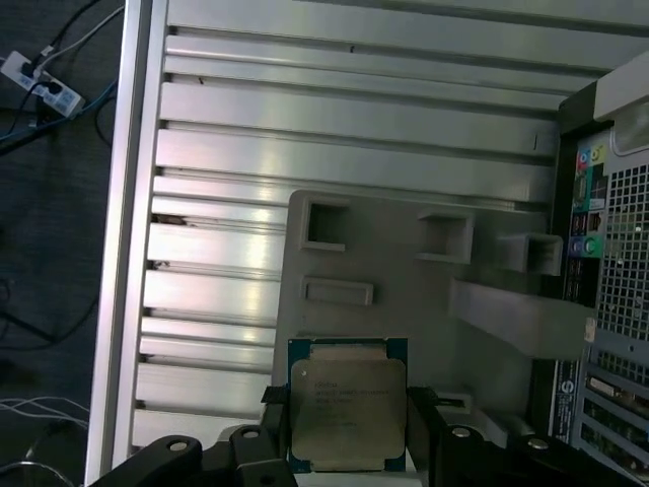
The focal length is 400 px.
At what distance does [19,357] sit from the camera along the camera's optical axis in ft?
3.708

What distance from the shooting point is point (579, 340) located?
195 millimetres

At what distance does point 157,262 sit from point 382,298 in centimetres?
19.1

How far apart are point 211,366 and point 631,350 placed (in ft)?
0.997

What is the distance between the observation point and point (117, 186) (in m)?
0.331

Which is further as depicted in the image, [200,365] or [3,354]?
[3,354]

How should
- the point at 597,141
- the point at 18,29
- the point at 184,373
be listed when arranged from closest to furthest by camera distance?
the point at 597,141, the point at 184,373, the point at 18,29

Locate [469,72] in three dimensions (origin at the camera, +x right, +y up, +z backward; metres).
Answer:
(0.122, 0.149, -0.337)

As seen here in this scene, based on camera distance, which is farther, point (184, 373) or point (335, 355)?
point (184, 373)

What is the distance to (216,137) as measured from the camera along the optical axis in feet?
1.093

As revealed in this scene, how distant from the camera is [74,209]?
1118mm

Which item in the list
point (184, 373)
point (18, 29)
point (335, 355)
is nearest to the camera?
point (335, 355)

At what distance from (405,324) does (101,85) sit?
3.845ft

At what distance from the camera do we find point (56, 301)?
1.125 m

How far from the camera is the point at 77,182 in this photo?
3.661 feet

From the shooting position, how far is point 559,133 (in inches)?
12.77

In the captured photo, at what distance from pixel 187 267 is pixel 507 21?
0.341 m

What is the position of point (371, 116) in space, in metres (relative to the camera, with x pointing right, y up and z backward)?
(0.040, 0.111, -0.335)

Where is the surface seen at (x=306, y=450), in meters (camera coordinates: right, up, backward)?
(-0.006, -0.073, -0.143)

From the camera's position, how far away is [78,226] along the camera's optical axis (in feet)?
3.673

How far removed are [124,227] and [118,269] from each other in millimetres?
35

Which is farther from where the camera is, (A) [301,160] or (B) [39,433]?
(B) [39,433]

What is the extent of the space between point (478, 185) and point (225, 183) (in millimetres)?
212
